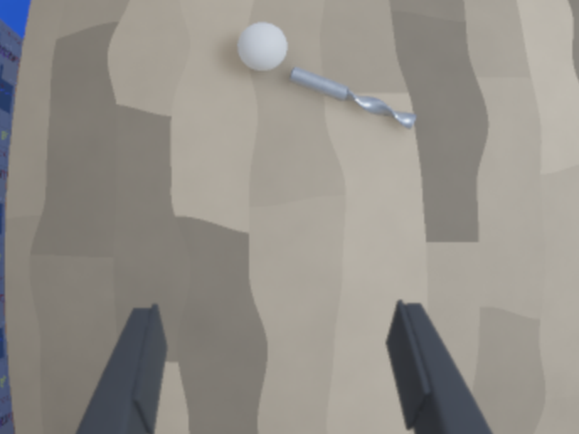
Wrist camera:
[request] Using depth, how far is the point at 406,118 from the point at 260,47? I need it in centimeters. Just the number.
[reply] 10.8
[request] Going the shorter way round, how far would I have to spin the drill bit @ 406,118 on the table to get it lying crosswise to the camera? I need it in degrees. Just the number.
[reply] 22
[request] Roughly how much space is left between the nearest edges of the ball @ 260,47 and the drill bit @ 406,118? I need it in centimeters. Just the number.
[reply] 0.9
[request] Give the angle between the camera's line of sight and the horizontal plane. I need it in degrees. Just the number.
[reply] 85
